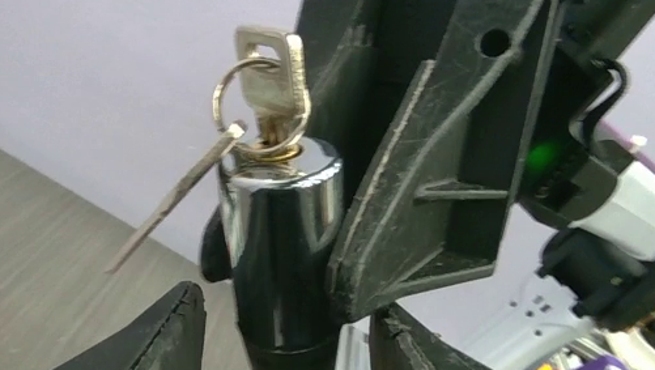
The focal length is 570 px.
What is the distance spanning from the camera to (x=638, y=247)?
0.444m

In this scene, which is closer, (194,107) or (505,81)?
(505,81)

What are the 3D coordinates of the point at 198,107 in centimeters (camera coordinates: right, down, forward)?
(-17.5, -10.3, 76.8)

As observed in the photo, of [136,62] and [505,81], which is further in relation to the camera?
[136,62]

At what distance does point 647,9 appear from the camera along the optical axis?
25.7 cm

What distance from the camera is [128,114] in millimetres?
780

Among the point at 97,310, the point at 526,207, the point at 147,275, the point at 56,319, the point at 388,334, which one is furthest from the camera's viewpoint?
the point at 147,275

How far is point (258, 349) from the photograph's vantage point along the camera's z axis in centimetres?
12.1

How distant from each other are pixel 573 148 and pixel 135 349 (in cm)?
23.9

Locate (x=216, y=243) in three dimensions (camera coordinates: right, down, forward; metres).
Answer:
(-0.025, 0.013, 0.125)

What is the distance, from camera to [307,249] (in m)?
0.112

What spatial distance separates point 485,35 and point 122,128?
720mm

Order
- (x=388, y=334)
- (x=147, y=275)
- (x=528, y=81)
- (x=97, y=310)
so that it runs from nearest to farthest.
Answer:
(x=388, y=334), (x=528, y=81), (x=97, y=310), (x=147, y=275)

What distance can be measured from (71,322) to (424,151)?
22.72 inches

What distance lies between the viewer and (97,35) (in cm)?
74.5

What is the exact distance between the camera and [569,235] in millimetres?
514

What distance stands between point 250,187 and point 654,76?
0.733 meters

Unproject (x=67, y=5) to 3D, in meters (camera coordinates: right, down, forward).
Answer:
(-0.337, -0.231, 0.735)

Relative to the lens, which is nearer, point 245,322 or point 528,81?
point 245,322

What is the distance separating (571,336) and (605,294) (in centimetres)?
4.6

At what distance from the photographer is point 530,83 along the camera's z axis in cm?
16.2

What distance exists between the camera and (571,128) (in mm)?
278

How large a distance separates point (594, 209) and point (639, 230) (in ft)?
0.508
